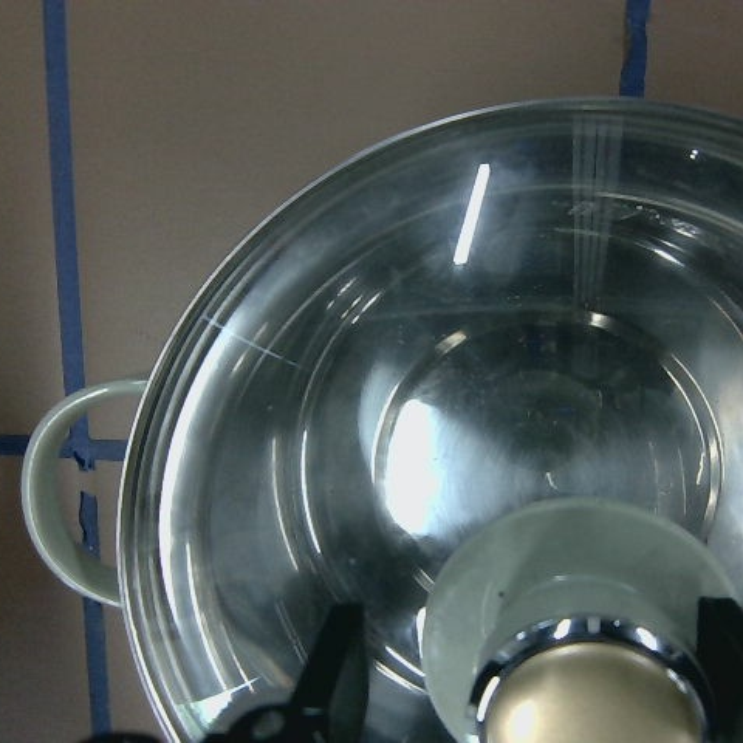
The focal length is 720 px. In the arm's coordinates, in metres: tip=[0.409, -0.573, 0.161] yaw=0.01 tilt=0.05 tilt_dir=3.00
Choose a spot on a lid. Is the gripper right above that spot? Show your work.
Lid: at (655, 308)
Where the gripper would land: (528, 630)
Gap right in the image: about 0.050 m
Gap up in the image: about 0.069 m
Image right, in the arm's axes = (cos(yaw), sin(yaw)) = (cos(0.01), sin(0.01)) = (1.000, 0.010)
Image up, in the arm's axes = (-sin(yaw), cos(yaw)) = (-0.010, 1.000)
Move = gap right * image right + gap up * image up = 0.050 * (1.000, 0.010) + 0.069 * (-0.010, 1.000) = (0.049, 0.070) m
New position = tip + move = (0.409, -0.573) + (0.049, 0.070) = (0.458, -0.503) m
Distance to move = sqrt(0.049^2 + 0.070^2) = 0.085 m
Lined up (within 0.02 m)? 0.085 >= 0.02, so no
